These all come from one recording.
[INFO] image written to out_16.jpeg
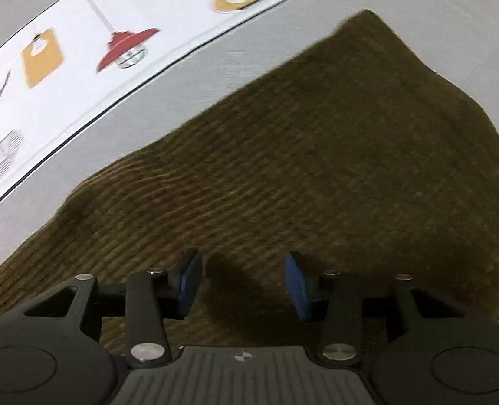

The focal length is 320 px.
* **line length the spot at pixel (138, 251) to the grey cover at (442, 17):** 37 cm
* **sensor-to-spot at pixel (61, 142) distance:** 28 cm
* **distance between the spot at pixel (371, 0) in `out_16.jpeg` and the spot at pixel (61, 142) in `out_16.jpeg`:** 36 cm
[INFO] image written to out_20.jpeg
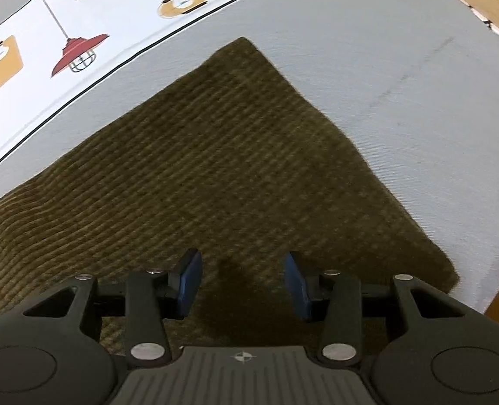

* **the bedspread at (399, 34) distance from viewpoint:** 28 cm
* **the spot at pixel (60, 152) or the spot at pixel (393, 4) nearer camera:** The spot at pixel (60, 152)
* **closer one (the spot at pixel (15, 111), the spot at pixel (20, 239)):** The spot at pixel (20, 239)
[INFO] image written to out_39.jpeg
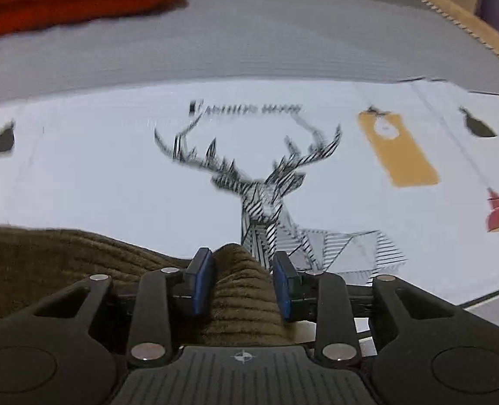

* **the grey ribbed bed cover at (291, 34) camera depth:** 50 cm
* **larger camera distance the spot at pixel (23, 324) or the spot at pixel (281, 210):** The spot at pixel (281, 210)
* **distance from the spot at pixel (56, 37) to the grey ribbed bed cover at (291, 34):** 45 cm
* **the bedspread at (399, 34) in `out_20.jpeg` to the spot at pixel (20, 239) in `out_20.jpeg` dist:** 38 cm
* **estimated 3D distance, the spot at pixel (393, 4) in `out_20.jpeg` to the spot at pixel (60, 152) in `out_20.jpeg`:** 39 cm
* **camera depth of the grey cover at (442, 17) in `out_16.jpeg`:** 27 cm
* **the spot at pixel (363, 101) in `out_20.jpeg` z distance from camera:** 25 cm
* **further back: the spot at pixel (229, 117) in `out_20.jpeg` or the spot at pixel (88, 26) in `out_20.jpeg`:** The spot at pixel (88, 26) in `out_20.jpeg`
